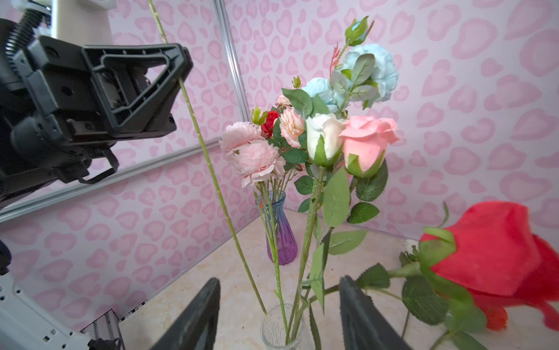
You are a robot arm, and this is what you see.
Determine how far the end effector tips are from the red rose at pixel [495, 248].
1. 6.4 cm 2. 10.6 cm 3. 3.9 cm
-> 2
